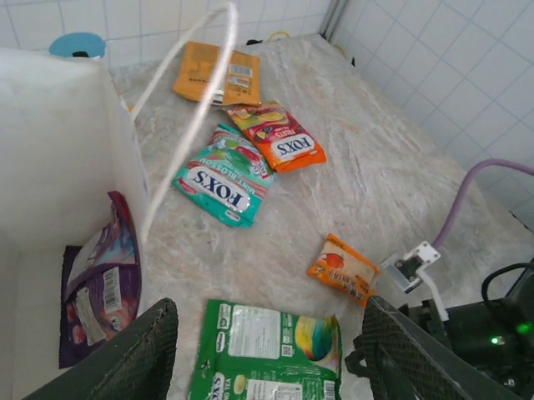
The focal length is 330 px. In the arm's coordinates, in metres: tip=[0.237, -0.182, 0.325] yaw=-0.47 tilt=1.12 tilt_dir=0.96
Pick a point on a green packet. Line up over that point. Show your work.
Green packet: at (259, 353)
Going straight down, the gripper lands at: (186, 399)
Error right in the image ≈ 0.072 m
Error up in the image ≈ 0.044 m
Image right, in the arm's axes = (cos(yaw), sin(yaw)) = (cos(-0.47), sin(-0.47)) = (0.892, -0.453)
Image up, in the arm's axes = (-sin(yaw), cos(yaw)) = (0.453, 0.892)
Move = error right × image right + error up × image up = 0.072 × (0.892, -0.453) + 0.044 × (0.453, 0.892) = (0.084, 0.007) m
New position = tip + move = (0.237, -0.182) + (0.084, 0.007) = (0.321, -0.175) m
Length of the move = √(0.084² + 0.007²) = 0.084 m
Lined up already (within 0.02 m)? 0.084 ≥ 0.02, so no
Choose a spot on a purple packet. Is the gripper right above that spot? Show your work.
Purple packet: at (101, 274)
Going straight down, the gripper lands at: (186, 399)
Error right in the image ≈ -0.094 m
Error up in the image ≈ 0.084 m
Image right, in the arm's axes = (cos(yaw), sin(yaw)) = (cos(-0.47), sin(-0.47)) = (0.892, -0.453)
Image up, in the arm's axes = (-sin(yaw), cos(yaw)) = (0.453, 0.892)
Move = error right × image right + error up × image up = -0.094 × (0.892, -0.453) + 0.084 × (0.453, 0.892) = (-0.046, 0.118) m
New position = tip + move = (0.237, -0.182) + (-0.046, 0.118) = (0.191, -0.064) m
Length of the move = √((-0.046)² + 0.118²) = 0.127 m
Lined up (within 0.02 m)? 0.127 ≥ 0.02, so no
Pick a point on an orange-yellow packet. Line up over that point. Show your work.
Orange-yellow packet: at (342, 268)
Going straight down, the gripper lands at: (186, 399)
Error right in the image ≈ 0.196 m
Error up in the image ≈ 0.164 m
Image right, in the arm's axes = (cos(yaw), sin(yaw)) = (cos(-0.47), sin(-0.47)) = (0.892, -0.453)
Image up, in the arm's axes = (-sin(yaw), cos(yaw)) = (0.453, 0.892)
Move = error right × image right + error up × image up = 0.196 × (0.892, -0.453) + 0.164 × (0.453, 0.892) = (0.249, 0.057) m
New position = tip + move = (0.237, -0.182) + (0.249, 0.057) = (0.486, -0.125) m
Length of the move = √(0.249² + 0.057²) = 0.255 m
Lined up already (within 0.02 m)? 0.255 ≥ 0.02, so no
